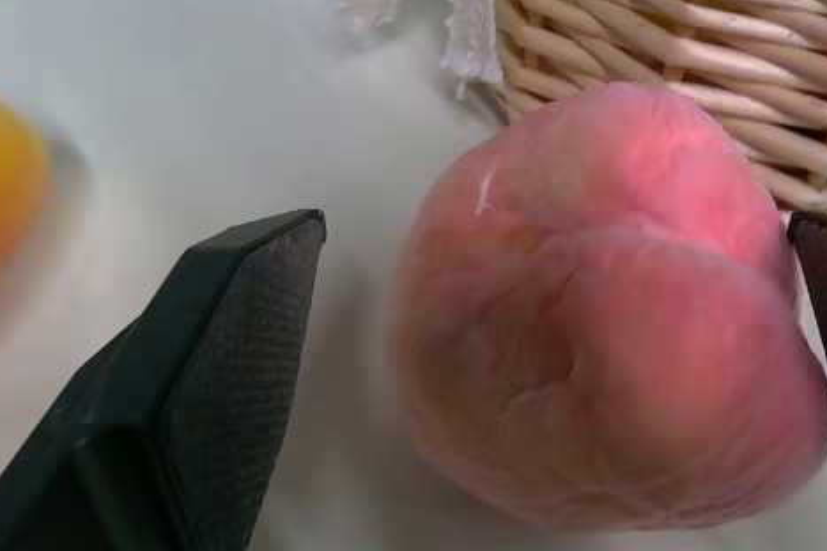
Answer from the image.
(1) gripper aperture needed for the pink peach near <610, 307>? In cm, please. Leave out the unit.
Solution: 5.5
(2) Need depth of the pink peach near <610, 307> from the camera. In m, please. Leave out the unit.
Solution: 0.072
